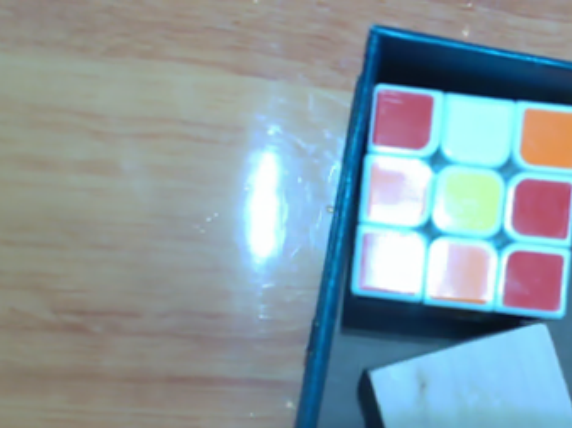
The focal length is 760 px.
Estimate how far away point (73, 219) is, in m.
0.250
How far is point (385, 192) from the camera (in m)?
0.198
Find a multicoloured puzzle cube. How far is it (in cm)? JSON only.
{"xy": [473, 200], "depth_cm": 19.9}
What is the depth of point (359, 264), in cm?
19.7
